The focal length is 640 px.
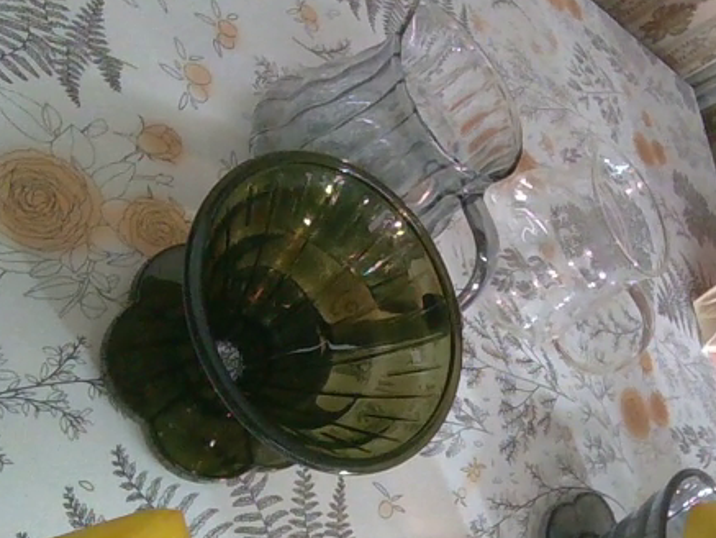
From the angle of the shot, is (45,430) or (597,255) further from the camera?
(597,255)

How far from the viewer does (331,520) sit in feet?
0.88

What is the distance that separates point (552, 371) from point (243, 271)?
24.8 cm

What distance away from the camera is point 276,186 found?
21.4 cm

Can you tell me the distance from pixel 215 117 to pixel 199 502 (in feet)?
0.56

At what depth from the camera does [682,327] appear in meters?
0.56

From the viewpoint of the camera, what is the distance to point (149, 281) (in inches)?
9.81

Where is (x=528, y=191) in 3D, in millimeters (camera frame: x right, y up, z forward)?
(123, 56, 454)

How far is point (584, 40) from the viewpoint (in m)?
0.62

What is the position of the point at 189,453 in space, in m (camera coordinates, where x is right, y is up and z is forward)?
(-0.060, -0.066, 0.233)

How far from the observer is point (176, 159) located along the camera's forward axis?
0.28 m

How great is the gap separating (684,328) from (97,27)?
52.1 cm

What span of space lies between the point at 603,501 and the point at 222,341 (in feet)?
0.90

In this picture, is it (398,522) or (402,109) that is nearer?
(402,109)

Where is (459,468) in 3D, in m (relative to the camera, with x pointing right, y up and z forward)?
(0.053, -0.104, 0.325)

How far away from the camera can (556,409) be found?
1.295 feet

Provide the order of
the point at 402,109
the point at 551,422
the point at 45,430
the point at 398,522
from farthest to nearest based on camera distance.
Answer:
the point at 551,422
the point at 398,522
the point at 402,109
the point at 45,430

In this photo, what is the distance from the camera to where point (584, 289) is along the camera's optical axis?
0.35m

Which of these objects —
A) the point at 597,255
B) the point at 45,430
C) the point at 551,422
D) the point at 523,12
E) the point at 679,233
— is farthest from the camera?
the point at 679,233

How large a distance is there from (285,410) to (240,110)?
15.5 centimetres

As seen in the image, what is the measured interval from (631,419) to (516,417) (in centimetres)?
13.8

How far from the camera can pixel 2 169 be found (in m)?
0.24

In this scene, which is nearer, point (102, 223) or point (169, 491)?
point (169, 491)
